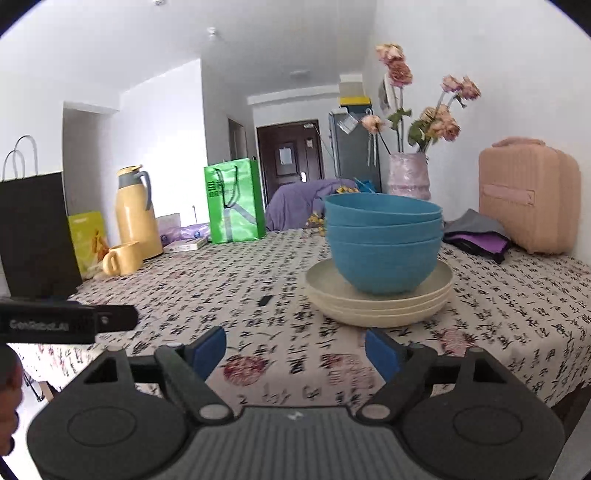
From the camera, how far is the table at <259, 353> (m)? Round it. About 0.27 metres from the camera.
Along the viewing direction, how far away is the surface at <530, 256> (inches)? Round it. Close to 17 inches.
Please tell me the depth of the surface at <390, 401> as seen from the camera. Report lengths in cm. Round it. The camera is 6 centimetres from the surface at <390, 401>.
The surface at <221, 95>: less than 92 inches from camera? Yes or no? no
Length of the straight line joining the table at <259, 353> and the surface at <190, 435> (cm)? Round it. That's roughly 23 centimetres.
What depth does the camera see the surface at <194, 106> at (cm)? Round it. Its depth is about 266 centimetres.
